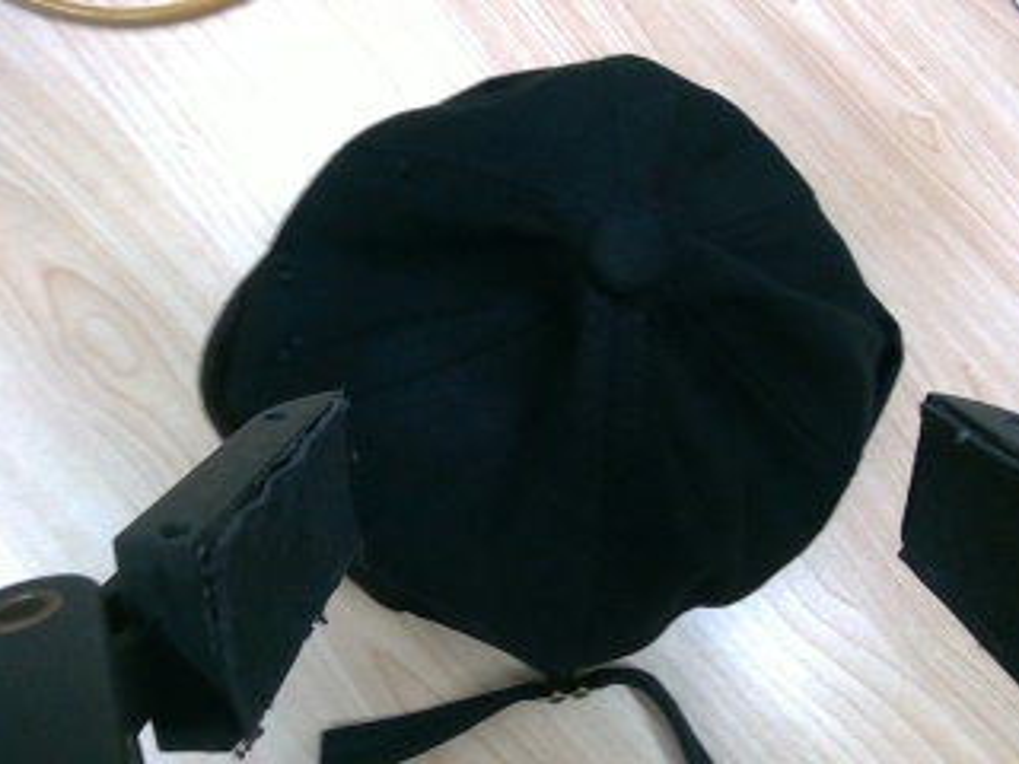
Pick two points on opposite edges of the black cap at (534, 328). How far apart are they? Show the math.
Actual span ≈ 14.9 cm
Endpoints: (360, 138), (764, 580)
Span in pixels = √((764 - 360)² + (580 - 138)²) = 599 px
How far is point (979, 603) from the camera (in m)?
0.082
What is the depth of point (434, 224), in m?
0.151
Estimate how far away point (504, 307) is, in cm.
15.1
